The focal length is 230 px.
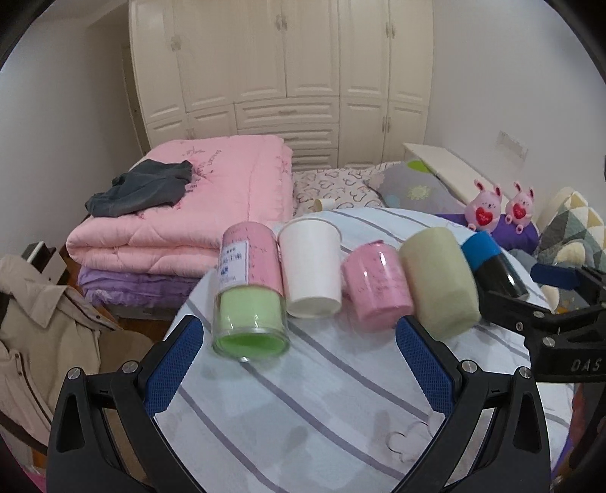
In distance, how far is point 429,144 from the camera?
161.9cm

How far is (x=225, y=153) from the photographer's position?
1020 mm

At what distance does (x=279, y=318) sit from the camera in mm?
189

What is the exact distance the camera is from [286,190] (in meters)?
0.944

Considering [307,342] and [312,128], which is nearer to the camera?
[307,342]

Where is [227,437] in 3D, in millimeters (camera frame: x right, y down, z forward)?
(-61, 161, 146)

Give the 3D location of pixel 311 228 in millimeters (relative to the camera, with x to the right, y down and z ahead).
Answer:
(14, -21, 236)

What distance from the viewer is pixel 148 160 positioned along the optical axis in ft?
3.072

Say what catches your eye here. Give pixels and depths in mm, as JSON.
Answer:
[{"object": "striped cloth", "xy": [303, 398], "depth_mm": 175}, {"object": "white paper cup", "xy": [311, 270], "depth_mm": 213}]

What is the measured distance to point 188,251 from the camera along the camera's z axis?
0.675 metres

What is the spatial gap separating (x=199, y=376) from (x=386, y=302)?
0.187 metres

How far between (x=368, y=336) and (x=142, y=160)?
1.391m

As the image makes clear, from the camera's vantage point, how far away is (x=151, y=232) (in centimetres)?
63.9

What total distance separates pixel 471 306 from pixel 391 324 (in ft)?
0.274

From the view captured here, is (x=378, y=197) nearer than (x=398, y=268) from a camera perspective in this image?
No

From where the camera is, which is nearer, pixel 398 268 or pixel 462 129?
pixel 398 268

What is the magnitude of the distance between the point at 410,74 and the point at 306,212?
1478 mm

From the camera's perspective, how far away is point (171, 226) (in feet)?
2.111
